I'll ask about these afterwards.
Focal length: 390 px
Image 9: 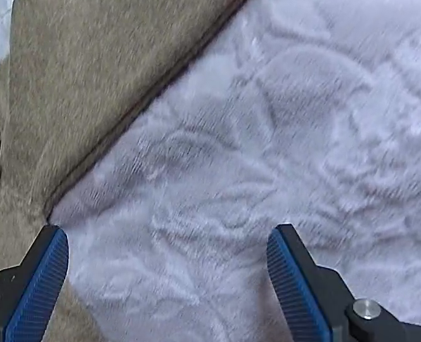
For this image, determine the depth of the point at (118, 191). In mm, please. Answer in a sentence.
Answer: The camera is 193 millimetres from the point at (118, 191).
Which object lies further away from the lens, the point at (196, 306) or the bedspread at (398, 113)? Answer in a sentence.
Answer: It's the point at (196, 306).
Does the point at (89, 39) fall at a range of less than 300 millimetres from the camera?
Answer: Yes
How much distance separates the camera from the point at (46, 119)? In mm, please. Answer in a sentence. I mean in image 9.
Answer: It's about 225 millimetres away.
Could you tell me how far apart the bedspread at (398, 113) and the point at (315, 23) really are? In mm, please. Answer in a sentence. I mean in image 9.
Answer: They're about 45 millimetres apart.
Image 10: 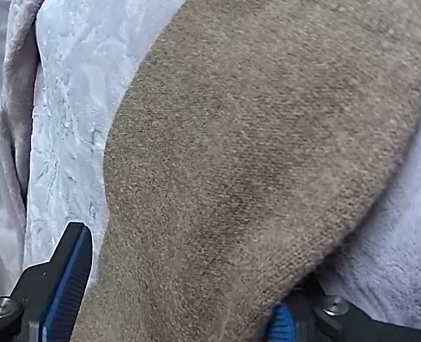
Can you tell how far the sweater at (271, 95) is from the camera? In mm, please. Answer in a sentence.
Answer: I'd say 107 millimetres.
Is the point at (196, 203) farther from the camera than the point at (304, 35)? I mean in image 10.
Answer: Yes
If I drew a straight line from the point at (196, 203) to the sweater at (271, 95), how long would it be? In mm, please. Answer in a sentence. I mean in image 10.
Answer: The distance is about 42 millimetres.
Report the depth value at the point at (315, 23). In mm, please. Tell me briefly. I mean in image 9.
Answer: Maybe 130 millimetres.
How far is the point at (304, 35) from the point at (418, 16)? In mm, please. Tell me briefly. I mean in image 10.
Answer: Estimated: 34 millimetres.
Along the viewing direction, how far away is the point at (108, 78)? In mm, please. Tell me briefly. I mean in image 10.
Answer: Roughly 187 millimetres.
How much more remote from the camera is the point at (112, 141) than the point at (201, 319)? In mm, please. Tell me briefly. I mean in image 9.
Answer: Roughly 35 millimetres farther from the camera.
